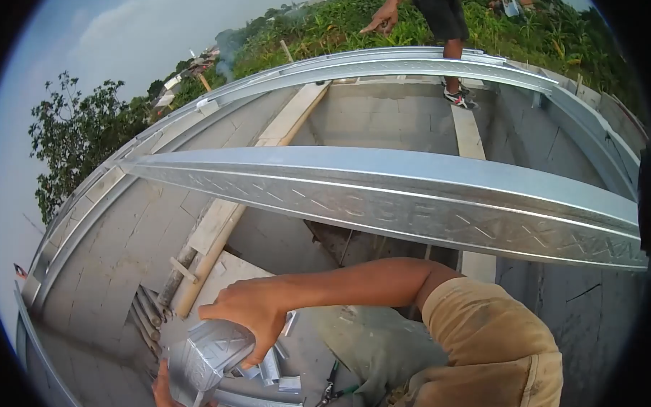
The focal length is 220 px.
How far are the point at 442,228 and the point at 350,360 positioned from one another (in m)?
0.382

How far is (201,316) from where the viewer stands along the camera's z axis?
0.235m

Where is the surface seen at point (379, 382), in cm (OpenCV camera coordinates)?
(11.0, 35.5, 31.9)

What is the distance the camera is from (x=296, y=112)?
1562mm

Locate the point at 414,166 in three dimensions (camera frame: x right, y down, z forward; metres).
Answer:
(0.062, -0.025, 0.144)

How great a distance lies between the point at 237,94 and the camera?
4.253 ft

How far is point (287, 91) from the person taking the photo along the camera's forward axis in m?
1.877

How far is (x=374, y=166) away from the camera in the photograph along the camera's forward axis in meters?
0.153

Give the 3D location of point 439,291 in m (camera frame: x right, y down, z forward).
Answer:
(0.147, 0.112, 0.241)

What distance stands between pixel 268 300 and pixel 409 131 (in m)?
2.038

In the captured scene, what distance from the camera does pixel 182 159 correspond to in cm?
30.2

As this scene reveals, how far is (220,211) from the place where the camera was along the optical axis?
117.6cm

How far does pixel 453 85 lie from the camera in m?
1.081

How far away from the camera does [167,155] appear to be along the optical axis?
0.347m
